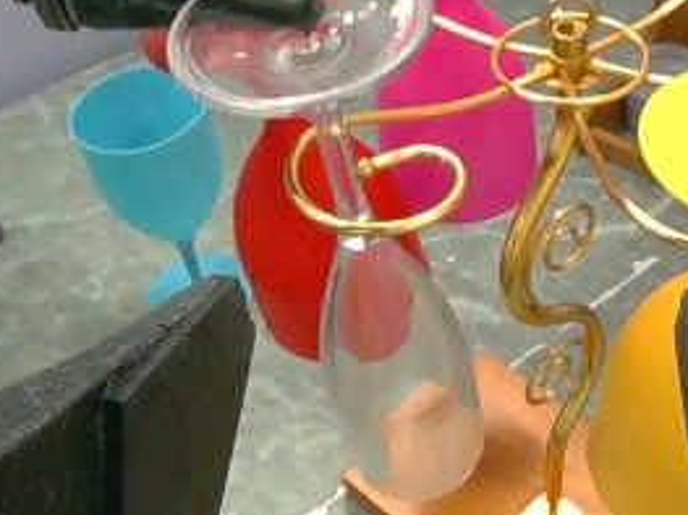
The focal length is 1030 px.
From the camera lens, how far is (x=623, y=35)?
0.366 m

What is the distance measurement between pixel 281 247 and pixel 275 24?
172mm

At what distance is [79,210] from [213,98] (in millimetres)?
590

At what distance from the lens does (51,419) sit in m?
0.097

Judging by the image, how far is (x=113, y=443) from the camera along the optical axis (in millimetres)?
103

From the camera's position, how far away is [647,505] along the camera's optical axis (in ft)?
1.160

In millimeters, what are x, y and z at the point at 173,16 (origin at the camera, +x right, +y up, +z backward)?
(-47, 68, -297)

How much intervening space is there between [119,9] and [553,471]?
0.337m

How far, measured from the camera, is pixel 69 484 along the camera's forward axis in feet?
0.305

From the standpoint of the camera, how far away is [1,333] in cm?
74.3

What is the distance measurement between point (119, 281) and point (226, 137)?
16.4cm

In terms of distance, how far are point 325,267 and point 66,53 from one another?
60.1cm

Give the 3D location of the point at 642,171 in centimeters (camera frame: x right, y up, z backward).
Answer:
(22.7, 6.5, -76.1)

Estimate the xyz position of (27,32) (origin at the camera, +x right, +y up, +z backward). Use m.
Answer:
(-0.271, 0.197, -0.926)

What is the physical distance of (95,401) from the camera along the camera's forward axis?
102 millimetres

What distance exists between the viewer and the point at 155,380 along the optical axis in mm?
115

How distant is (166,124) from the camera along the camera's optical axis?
66.8cm
